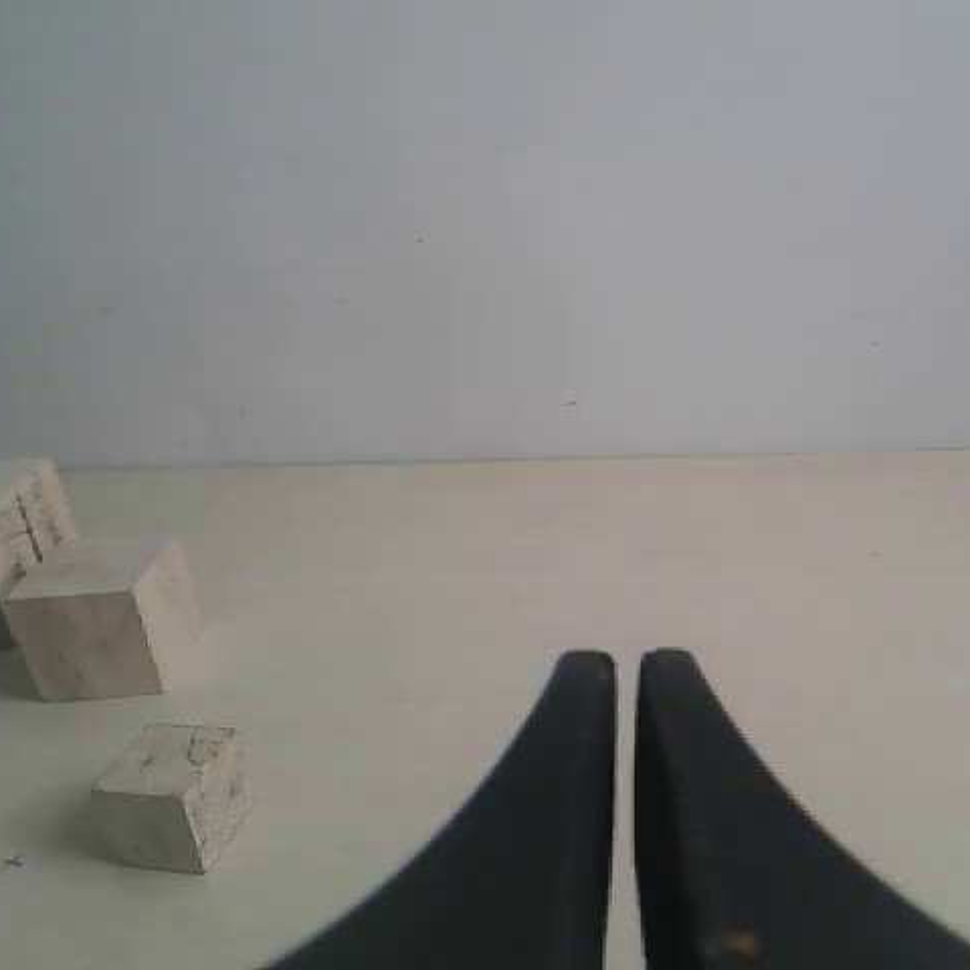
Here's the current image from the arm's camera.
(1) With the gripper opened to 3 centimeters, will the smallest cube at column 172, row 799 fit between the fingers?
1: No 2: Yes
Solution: 1
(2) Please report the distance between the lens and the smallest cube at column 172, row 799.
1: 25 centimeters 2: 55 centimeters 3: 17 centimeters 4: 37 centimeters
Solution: 4
